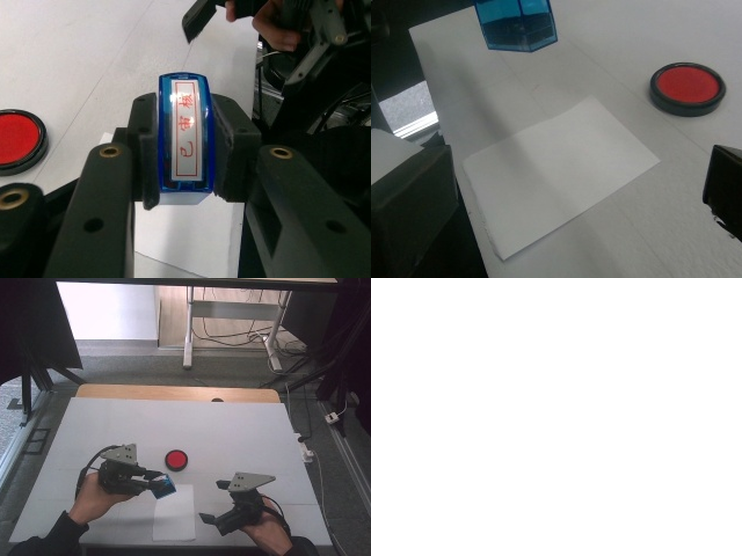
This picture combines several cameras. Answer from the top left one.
Tell me the distance between the camera and the blue stamp at (186,139). I need it in cm. Answer: 10.0
quick q: the spot at (12,15) under 50 cm from the cam? (yes/no) Answer: yes
Looking at this photo, would you say the spot at (347,108) is nearer to the camera than the spot at (140,242)? (yes/no) Answer: no
As seen in the photo, which lies farther from the camera: the spot at (162,32) or the spot at (327,190)? Answer: spot at (162,32)
